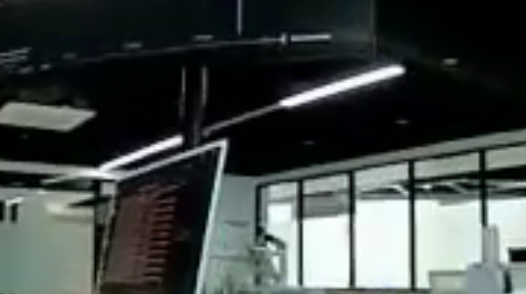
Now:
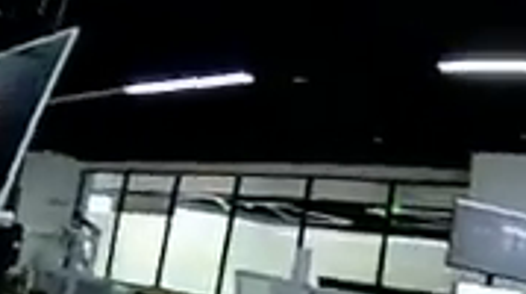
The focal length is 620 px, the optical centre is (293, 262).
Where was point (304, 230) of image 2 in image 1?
[485, 204]
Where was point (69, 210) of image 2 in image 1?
[250, 228]
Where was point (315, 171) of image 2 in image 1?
[485, 143]
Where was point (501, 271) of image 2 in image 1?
out of view
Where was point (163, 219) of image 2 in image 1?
[344, 217]
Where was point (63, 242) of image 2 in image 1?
[250, 261]
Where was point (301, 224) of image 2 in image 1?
[481, 197]
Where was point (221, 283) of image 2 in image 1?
[414, 270]
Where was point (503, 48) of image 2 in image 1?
out of view
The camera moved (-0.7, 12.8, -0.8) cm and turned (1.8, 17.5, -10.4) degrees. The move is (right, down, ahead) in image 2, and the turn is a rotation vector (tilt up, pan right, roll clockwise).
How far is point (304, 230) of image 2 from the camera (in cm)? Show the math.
In image 1: (485, 204)
Lens distortion: too large to triangulate
Depth by eye ≈ 557.5 cm
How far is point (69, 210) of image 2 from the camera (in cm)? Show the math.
In image 1: (250, 228)
Lens distortion: too large to triangulate
Depth by eye ≈ 562.7 cm
